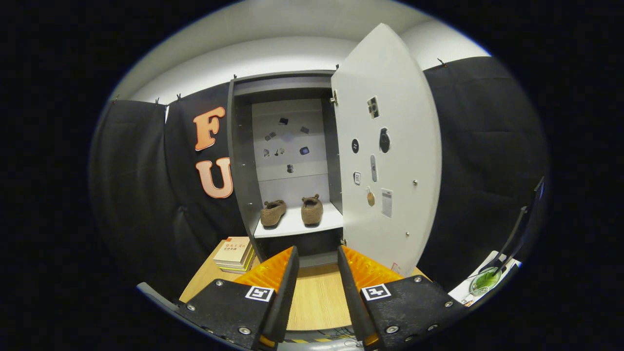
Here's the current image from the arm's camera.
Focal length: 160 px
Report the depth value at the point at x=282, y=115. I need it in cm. 69.4 cm
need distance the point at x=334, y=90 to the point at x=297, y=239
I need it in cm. 76.4 cm
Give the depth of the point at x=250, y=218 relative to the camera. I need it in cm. 49.8 cm
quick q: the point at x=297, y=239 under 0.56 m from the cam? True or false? false
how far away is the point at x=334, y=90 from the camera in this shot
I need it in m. 0.437 m
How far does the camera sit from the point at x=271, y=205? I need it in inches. 24.5 in
